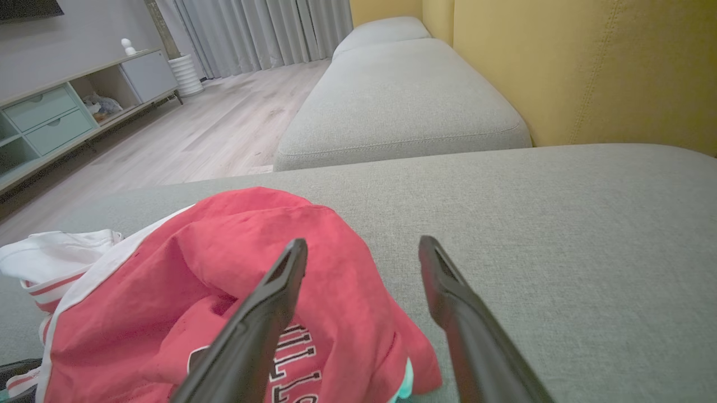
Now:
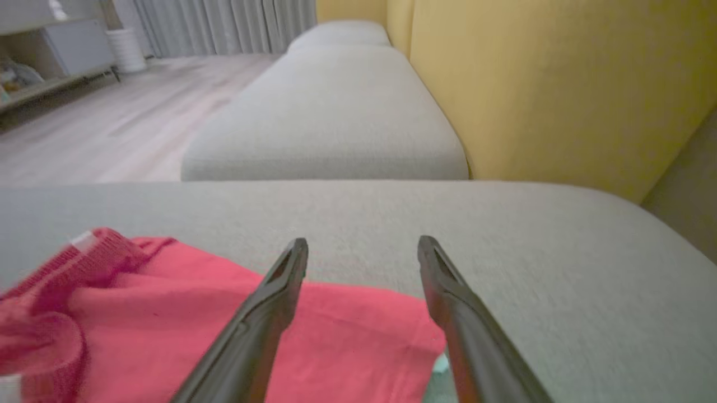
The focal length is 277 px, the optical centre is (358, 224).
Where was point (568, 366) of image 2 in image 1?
[653, 264]
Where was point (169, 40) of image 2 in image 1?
[219, 61]
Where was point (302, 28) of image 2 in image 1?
[338, 34]
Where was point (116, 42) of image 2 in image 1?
[177, 68]
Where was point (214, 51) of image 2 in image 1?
[259, 67]
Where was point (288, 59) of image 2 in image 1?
[339, 62]
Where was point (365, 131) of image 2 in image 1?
[431, 115]
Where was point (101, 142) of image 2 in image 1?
[179, 156]
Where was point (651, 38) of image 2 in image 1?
out of view
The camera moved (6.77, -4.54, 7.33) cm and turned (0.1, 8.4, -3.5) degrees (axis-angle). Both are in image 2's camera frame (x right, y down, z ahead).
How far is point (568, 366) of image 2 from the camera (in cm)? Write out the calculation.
Same point in image 1: (653, 264)
Lens distortion: too large to triangulate
Estimated depth ≈ 17.3 cm
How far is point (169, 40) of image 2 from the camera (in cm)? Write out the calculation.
Same point in image 1: (219, 61)
Lens distortion: too large to triangulate
Estimated depth ≈ 307.1 cm
